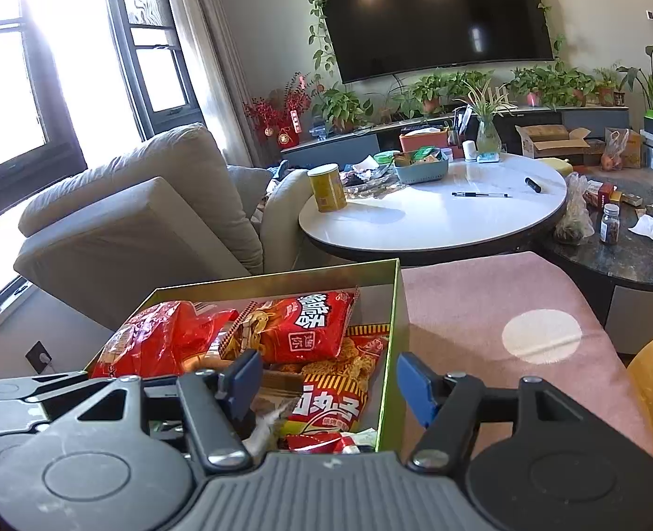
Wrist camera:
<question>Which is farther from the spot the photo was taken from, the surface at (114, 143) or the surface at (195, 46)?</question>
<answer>The surface at (195, 46).</answer>
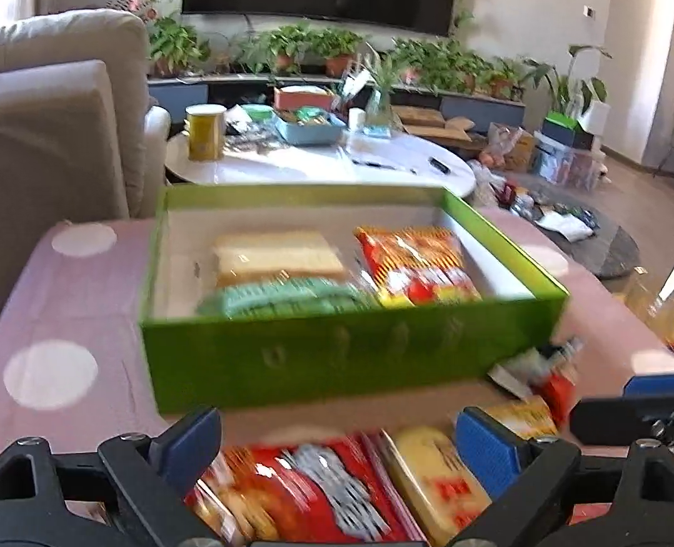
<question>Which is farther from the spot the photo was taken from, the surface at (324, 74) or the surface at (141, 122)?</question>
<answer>The surface at (324, 74).</answer>
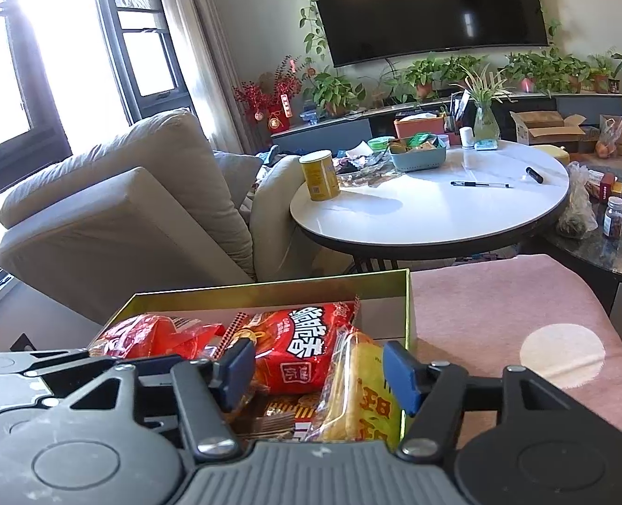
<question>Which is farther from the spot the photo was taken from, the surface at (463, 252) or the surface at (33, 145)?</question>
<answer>The surface at (33, 145).</answer>
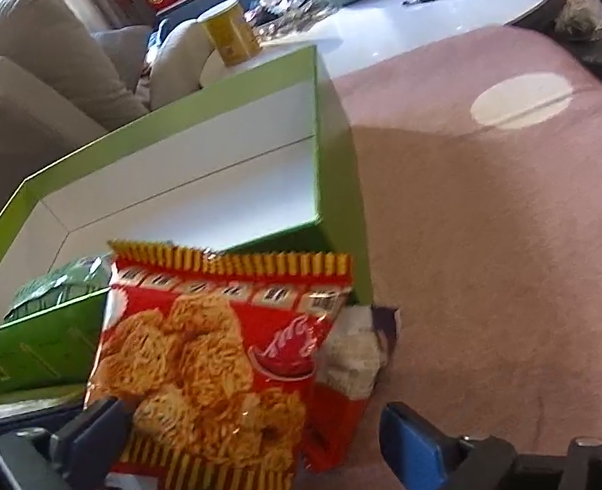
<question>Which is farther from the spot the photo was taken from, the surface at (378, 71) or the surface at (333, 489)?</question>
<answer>The surface at (378, 71).</answer>
